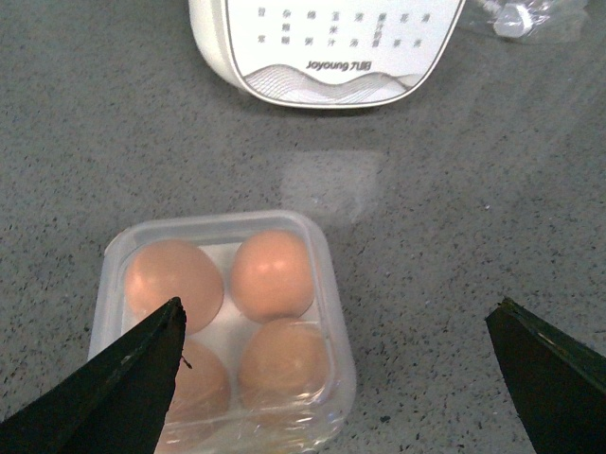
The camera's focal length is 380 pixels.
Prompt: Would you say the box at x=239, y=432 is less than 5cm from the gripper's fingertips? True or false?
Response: false

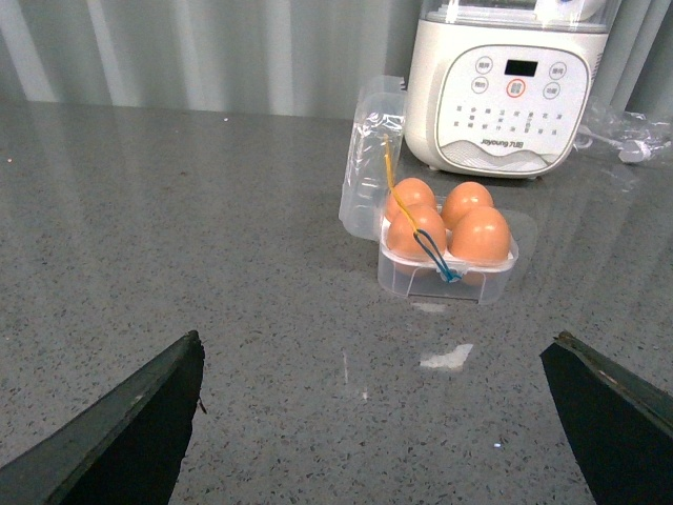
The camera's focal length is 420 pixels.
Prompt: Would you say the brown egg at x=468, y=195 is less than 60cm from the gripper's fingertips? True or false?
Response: true

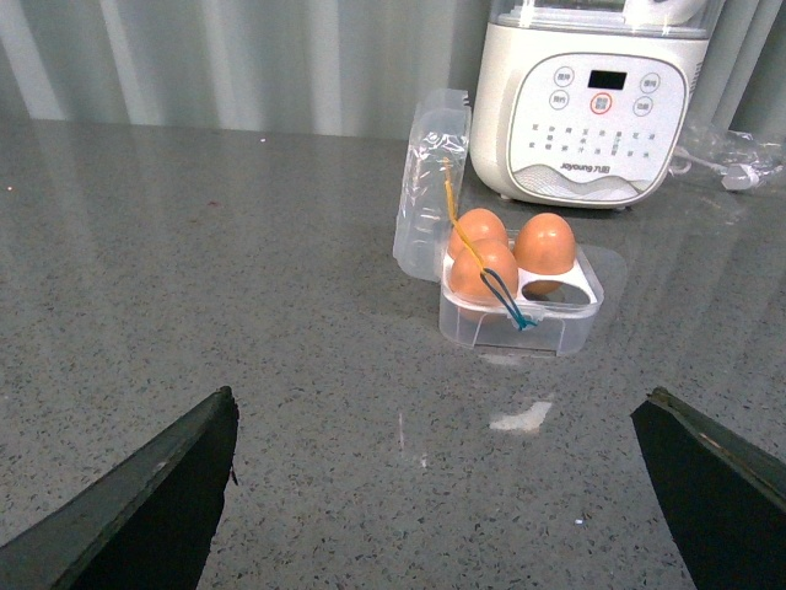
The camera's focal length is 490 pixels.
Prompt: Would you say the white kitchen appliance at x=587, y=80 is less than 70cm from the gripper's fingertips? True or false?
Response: true

